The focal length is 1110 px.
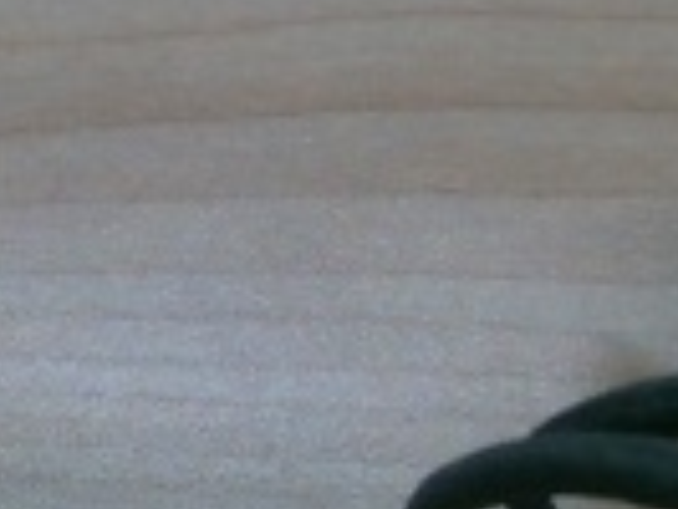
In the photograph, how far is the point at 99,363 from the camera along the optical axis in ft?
0.322

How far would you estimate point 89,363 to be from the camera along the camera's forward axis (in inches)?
3.86

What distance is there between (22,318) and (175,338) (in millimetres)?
14

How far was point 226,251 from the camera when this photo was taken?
10.5 centimetres

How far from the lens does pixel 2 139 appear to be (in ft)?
0.344

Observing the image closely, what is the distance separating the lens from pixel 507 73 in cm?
11.8

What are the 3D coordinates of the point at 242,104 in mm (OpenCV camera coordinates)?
(-10, -15, 111)

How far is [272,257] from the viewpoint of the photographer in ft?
0.346

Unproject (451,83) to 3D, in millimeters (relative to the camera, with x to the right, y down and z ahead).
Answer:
(11, -17, 116)

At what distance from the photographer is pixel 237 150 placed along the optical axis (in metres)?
0.109

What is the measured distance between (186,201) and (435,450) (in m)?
0.032

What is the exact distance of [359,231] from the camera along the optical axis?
10.8cm

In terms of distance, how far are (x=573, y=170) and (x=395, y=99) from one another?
0.018m

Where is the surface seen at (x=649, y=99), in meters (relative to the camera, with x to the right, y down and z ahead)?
(0.030, -0.016, 0.120)

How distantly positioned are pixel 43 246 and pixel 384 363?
33 millimetres

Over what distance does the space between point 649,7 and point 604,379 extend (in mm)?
42

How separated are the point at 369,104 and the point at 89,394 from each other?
0.041m

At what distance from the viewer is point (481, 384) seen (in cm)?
10.4
